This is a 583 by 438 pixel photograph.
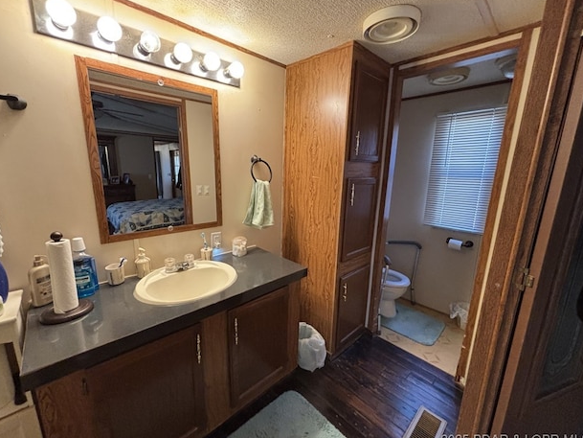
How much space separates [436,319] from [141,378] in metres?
2.63

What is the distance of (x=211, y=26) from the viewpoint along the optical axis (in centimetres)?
142

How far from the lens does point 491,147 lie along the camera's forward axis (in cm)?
224

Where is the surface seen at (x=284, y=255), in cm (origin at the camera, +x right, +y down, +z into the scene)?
(-6, 32, 221)

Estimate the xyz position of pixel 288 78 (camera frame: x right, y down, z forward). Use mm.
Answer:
(-25, -1074, 1947)

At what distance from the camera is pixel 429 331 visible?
93.7 inches

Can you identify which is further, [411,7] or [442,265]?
[442,265]

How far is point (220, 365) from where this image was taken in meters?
1.29

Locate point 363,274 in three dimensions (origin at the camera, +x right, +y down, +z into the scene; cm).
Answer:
(59, 46, 210)

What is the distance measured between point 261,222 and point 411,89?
1958 mm

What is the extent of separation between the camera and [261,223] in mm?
1812

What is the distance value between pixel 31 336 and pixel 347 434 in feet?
5.13

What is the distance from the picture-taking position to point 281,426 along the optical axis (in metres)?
1.43

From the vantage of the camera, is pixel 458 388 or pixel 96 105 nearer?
pixel 96 105

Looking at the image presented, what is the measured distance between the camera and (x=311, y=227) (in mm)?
1944

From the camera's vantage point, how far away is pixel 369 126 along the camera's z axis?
5.91 ft

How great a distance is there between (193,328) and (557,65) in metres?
1.60

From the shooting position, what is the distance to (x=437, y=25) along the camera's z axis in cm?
138

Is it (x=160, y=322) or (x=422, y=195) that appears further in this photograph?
(x=422, y=195)

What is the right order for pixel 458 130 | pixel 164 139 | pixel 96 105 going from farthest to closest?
pixel 458 130
pixel 164 139
pixel 96 105

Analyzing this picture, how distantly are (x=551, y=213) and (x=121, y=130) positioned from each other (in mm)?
1838

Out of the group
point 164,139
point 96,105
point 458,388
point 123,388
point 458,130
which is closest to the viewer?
point 123,388

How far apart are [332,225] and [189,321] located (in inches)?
43.6
